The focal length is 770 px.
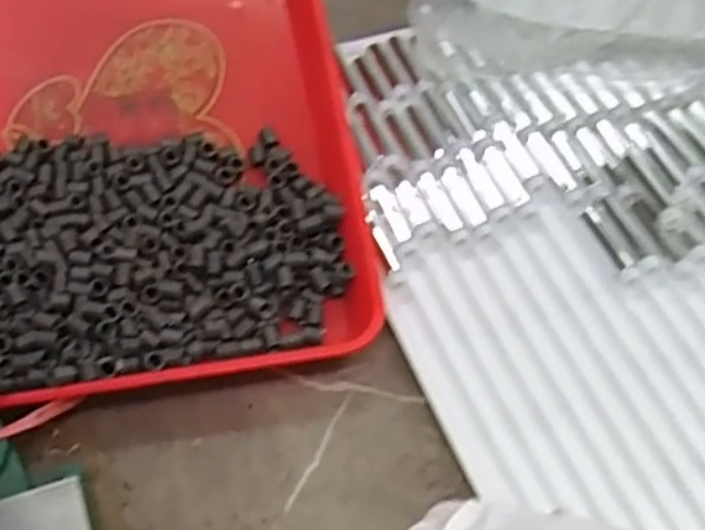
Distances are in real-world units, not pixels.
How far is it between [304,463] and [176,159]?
234 mm

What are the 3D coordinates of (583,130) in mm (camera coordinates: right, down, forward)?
(162, -92, 609)

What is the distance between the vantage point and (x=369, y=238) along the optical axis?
1.676ft

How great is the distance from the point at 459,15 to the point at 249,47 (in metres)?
0.170

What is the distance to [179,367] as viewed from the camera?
0.468 m

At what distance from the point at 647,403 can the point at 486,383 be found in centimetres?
9.4

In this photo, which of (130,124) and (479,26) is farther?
(479,26)

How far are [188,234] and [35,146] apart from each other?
13.2 cm

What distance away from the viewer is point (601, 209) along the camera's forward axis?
56.1cm

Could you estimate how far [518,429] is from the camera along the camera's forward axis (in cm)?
46.3

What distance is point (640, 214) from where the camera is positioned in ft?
1.826

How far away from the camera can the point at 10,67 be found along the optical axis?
583mm

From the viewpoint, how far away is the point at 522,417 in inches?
18.47

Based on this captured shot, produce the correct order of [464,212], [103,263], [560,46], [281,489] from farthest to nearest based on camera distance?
[560,46]
[464,212]
[103,263]
[281,489]

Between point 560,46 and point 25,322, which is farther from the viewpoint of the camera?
point 560,46

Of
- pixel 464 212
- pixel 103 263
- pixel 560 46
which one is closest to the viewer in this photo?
pixel 103 263

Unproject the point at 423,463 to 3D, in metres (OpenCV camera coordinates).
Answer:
(0.042, 0.120, 0.460)

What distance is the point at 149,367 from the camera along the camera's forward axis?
0.469 m

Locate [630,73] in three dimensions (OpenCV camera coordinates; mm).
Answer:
(198, -134, 631)

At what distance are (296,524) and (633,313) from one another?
0.254 metres

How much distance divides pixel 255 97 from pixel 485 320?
0.772ft

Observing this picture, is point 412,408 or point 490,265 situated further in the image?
point 490,265

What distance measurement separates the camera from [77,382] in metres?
0.450
